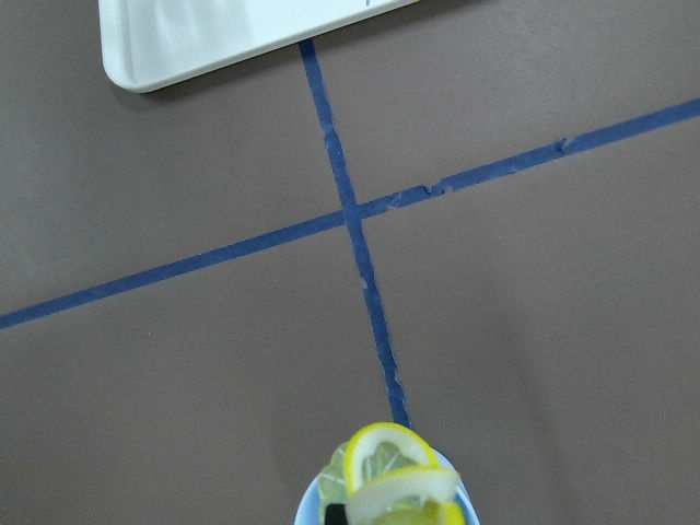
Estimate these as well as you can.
How far does pixel column 351, row 457 lie from the point of view of this shot?
Answer: 166 mm
Who's closer to the camera, pixel column 376, row 206 or pixel column 22, row 290?
Answer: Pixel column 376, row 206
Distance from camera: which is greater, pixel column 153, row 388 or pixel column 679, row 125?
Answer: Pixel column 153, row 388
Quick one: pixel column 646, row 388 nearer the lens than pixel column 278, row 403? Write 1 for yes and 0 for no.
Answer: 1
